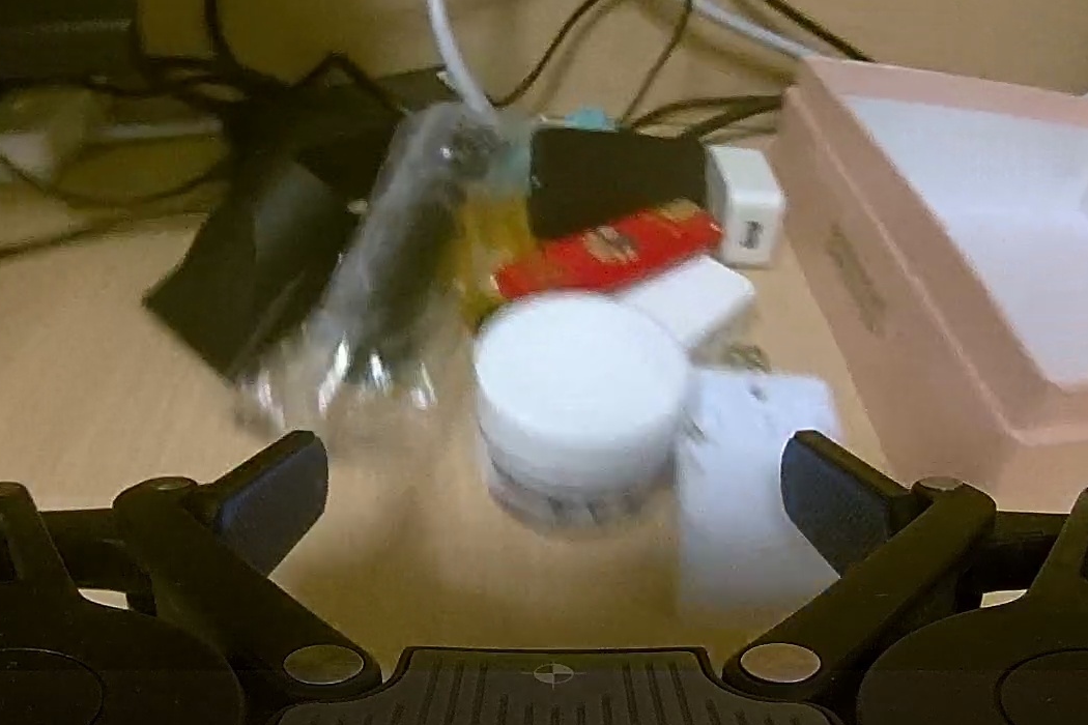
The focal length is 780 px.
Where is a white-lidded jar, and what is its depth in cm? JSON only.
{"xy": [573, 402], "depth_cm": 17.3}
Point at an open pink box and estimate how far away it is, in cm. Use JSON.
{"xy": [921, 315], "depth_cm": 20.9}
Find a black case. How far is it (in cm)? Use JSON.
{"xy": [614, 180], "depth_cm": 26.7}
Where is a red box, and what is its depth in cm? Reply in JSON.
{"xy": [614, 248], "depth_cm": 23.8}
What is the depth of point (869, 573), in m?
0.074
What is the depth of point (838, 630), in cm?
6.4
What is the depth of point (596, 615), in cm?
17.5
